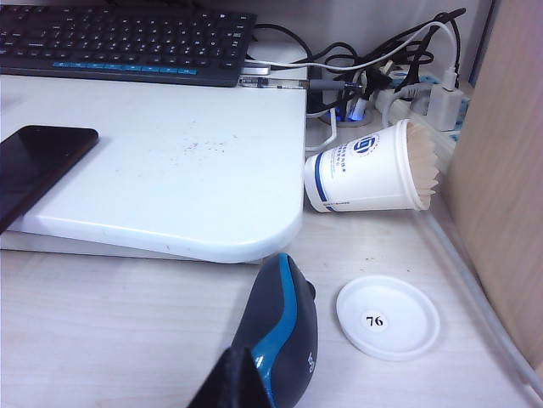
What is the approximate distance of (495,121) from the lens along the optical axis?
0.968 ft

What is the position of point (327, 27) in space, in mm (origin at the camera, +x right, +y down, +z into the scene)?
(80, -276, 611)

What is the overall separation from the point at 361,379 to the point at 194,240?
13.5 cm

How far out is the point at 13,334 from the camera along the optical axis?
0.851 ft

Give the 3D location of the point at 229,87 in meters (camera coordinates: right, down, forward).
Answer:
(-0.055, -0.137, 0.457)

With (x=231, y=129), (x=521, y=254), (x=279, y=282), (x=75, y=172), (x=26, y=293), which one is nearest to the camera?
(x=279, y=282)

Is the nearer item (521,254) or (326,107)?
(521,254)

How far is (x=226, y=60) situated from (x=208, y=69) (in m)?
0.026

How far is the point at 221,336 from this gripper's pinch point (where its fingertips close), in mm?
175

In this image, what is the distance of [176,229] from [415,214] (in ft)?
0.738

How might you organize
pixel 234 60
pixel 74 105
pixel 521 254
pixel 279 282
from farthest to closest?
1. pixel 234 60
2. pixel 74 105
3. pixel 521 254
4. pixel 279 282

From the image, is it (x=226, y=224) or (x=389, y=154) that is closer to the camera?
(x=226, y=224)

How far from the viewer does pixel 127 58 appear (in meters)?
0.470

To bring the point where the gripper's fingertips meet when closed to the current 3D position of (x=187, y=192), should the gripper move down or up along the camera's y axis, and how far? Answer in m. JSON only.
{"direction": "up", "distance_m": 0.045}

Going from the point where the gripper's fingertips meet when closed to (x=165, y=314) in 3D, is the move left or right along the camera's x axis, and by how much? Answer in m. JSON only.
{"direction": "left", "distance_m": 0.069}

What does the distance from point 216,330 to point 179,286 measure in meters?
0.050

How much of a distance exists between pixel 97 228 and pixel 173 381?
113mm

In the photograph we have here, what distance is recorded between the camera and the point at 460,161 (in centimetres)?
35.4

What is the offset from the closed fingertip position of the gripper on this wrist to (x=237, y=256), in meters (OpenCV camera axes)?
(-0.017, -0.002, 0.158)

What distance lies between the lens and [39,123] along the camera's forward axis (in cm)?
38.1

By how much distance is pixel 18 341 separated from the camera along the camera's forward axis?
255mm

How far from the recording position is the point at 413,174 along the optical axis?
303 millimetres

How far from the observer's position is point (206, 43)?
485mm

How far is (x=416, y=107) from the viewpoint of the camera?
0.464m

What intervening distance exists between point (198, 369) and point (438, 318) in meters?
0.164

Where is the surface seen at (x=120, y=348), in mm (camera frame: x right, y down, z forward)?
(-102, 95, 253)

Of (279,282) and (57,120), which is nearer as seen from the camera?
(279,282)
